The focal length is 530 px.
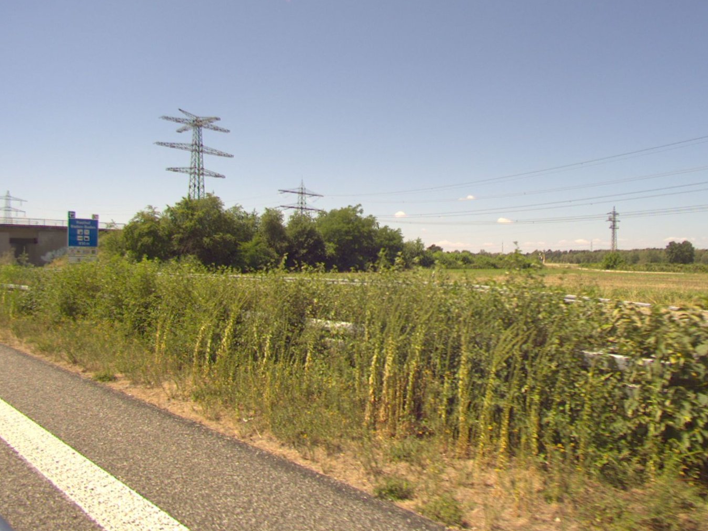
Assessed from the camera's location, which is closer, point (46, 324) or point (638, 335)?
point (638, 335)

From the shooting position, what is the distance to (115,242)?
80231 mm

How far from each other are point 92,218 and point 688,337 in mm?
80359

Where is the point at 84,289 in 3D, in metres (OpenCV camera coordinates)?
(-5.42, 0.47, 11.14)

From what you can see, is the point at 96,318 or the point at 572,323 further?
the point at 96,318

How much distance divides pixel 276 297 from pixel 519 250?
123 inches

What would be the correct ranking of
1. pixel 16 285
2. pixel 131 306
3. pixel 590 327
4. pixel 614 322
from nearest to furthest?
pixel 590 327
pixel 614 322
pixel 131 306
pixel 16 285

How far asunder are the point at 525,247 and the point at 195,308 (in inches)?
193

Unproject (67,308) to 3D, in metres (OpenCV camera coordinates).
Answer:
(-5.53, 0.79, 10.74)

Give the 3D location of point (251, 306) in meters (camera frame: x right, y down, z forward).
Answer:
(-1.33, 0.52, 7.07)

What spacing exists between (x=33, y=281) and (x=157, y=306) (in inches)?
251

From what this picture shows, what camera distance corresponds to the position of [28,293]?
1302cm

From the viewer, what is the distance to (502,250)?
4505 mm

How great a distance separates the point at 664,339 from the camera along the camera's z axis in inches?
130

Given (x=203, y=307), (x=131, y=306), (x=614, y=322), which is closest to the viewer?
(x=614, y=322)

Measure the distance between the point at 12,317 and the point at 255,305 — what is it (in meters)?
8.40

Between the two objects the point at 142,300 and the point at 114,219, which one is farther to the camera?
the point at 114,219

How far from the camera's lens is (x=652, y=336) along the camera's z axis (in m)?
3.55

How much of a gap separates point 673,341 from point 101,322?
9165 mm

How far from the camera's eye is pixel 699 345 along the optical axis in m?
3.13

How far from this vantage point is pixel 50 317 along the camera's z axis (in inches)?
450

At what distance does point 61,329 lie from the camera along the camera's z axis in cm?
1114

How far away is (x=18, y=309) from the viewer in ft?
43.6
